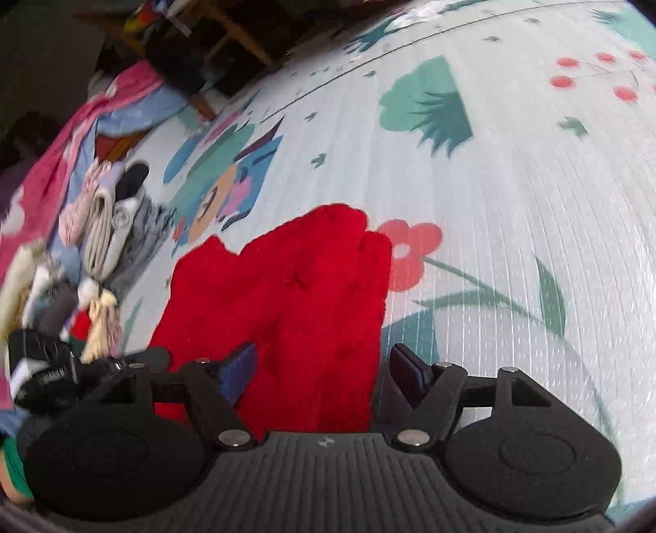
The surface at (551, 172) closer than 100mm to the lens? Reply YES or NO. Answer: NO
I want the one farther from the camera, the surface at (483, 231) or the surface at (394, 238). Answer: the surface at (394, 238)
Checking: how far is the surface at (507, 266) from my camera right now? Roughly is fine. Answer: 144mm
